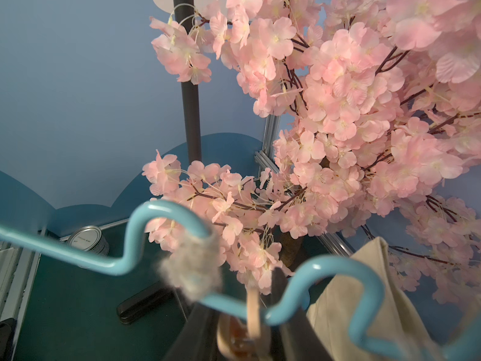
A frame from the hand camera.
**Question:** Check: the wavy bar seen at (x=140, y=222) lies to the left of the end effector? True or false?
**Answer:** True

